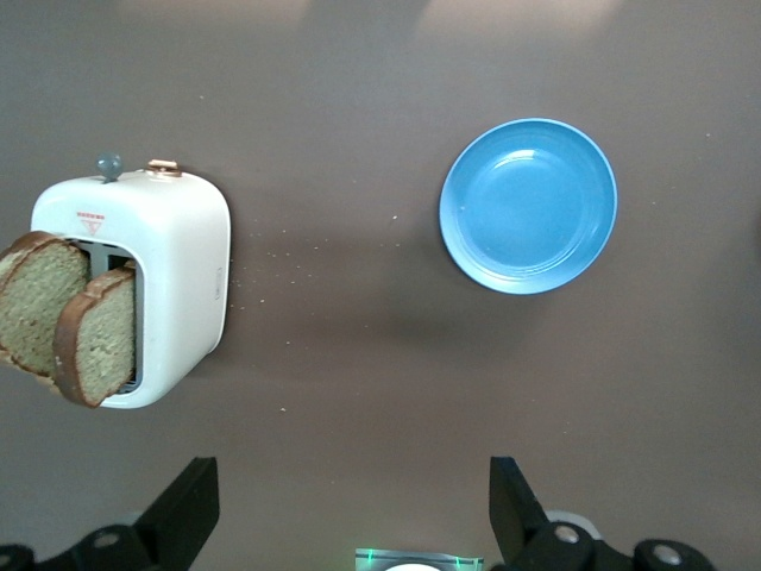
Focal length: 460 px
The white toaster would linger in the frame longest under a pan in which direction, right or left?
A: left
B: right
A

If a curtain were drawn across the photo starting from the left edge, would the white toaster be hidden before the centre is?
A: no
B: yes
B

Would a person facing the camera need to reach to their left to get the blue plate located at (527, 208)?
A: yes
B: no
A

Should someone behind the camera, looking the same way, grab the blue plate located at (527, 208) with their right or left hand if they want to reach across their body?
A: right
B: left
B

